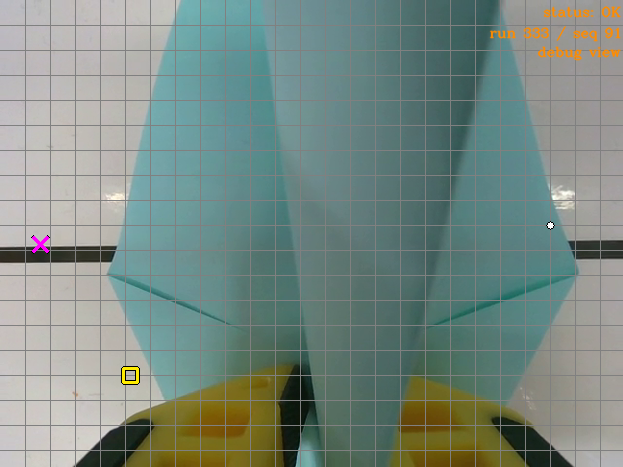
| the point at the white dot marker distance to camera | 7 cm |
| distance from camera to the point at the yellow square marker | 9 cm |
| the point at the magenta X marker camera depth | 9 cm |
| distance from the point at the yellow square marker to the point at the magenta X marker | 4 cm |
